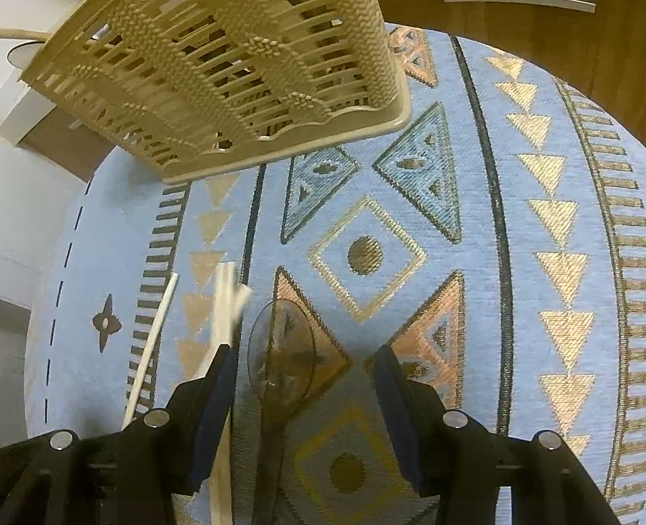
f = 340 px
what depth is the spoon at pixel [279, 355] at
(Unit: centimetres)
15.9
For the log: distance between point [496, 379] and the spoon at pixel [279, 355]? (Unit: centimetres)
10.2
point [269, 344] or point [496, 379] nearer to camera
point [496, 379]
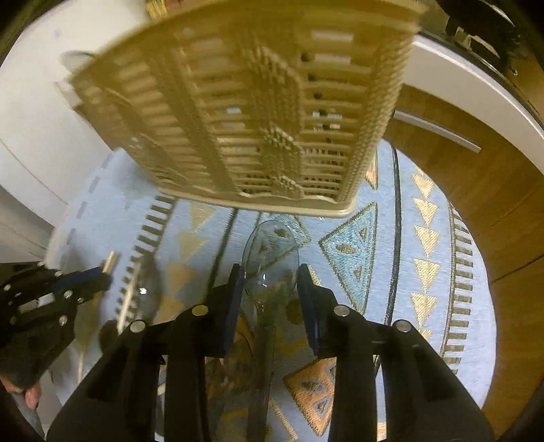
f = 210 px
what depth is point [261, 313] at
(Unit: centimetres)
13.4
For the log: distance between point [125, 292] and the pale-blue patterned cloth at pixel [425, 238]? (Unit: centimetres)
26.6
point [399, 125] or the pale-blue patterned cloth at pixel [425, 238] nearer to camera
pale-blue patterned cloth at pixel [425, 238]
